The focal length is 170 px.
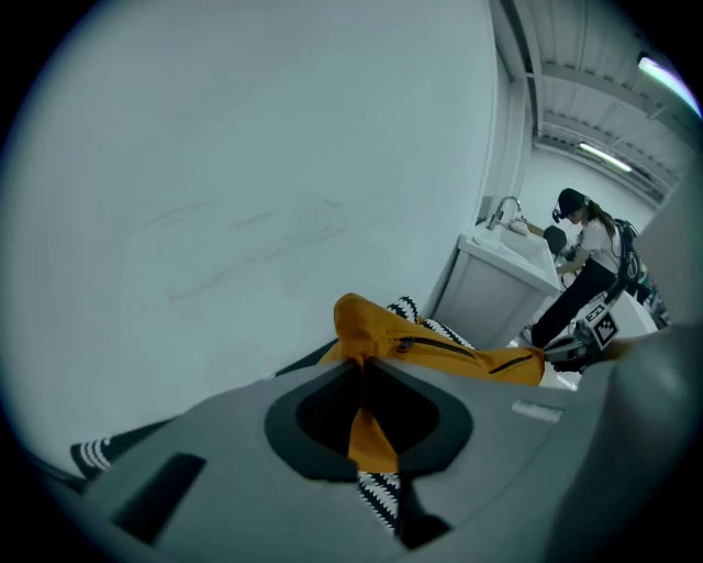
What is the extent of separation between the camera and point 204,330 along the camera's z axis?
0.217m

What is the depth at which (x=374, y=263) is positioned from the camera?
1.333 feet

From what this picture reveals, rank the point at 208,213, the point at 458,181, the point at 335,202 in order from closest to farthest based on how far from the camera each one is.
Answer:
the point at 208,213 < the point at 335,202 < the point at 458,181

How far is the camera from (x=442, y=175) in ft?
1.365

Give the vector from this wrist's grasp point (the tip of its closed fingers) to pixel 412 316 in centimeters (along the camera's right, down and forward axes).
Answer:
(19.5, 8.4, 46.9)

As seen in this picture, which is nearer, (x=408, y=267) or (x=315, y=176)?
(x=315, y=176)

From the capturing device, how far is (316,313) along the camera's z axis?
1.203 feet

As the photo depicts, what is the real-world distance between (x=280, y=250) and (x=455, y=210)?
25.32 inches

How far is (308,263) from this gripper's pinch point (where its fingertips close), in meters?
0.221

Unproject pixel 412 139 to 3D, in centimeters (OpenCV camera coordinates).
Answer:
(12.1, -30.4, 29.0)

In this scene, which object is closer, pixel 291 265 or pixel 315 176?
pixel 315 176

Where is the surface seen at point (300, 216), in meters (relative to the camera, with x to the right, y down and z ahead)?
(-0.087, -0.097, 0.242)

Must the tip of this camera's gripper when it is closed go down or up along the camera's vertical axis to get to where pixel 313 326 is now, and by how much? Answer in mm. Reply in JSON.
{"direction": "down", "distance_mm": 60}

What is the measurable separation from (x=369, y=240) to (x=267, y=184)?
0.230 meters

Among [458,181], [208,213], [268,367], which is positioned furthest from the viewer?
[458,181]

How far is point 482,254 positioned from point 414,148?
593 millimetres

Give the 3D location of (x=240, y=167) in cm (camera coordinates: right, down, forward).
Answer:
(-14.4, -13.7, 15.8)

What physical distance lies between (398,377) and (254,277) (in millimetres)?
252

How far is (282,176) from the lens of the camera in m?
0.196

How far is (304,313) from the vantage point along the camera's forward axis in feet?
1.127

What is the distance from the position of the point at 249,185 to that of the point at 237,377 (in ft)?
1.297

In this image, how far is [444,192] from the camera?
0.465 metres

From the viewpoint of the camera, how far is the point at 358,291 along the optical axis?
1.387 ft

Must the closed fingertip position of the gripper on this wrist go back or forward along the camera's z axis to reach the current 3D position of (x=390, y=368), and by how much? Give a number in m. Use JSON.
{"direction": "back", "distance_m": 0.024}

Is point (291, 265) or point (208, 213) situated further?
point (291, 265)

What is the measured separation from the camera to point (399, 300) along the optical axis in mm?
574

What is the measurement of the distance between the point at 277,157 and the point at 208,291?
0.709ft
